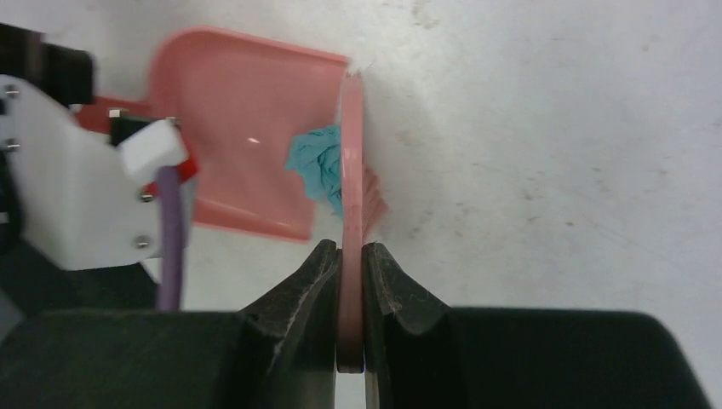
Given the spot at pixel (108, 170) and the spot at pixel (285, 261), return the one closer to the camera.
the spot at pixel (108, 170)
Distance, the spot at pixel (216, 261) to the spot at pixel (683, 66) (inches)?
15.0 inches
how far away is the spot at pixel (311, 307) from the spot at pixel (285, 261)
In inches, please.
9.5 inches
